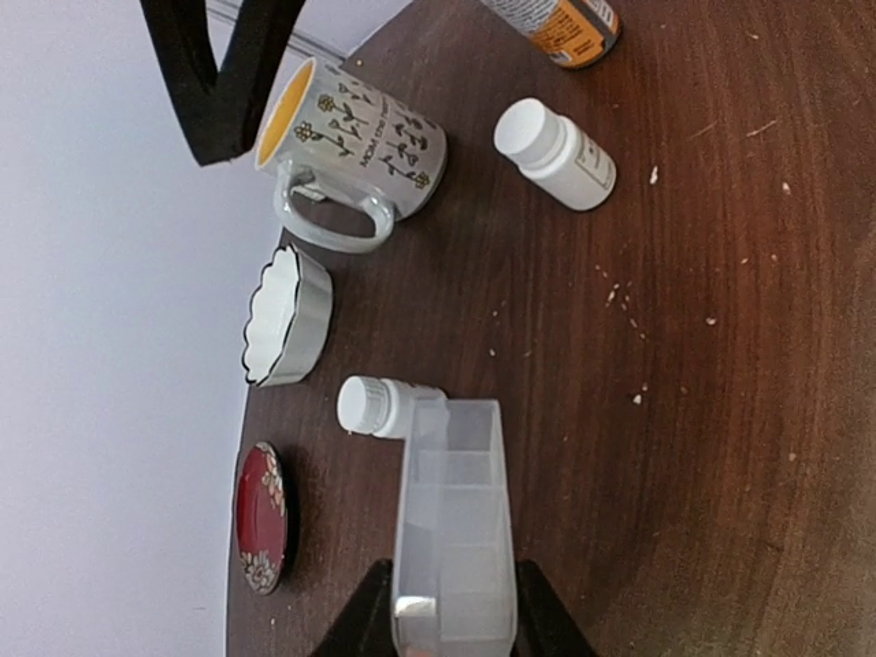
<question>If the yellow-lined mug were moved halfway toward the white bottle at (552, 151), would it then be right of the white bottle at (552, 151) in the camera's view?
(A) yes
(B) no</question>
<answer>B</answer>
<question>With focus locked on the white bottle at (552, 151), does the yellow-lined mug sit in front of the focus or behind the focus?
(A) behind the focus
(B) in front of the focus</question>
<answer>A</answer>
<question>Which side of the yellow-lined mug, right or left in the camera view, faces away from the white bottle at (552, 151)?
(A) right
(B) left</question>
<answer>B</answer>
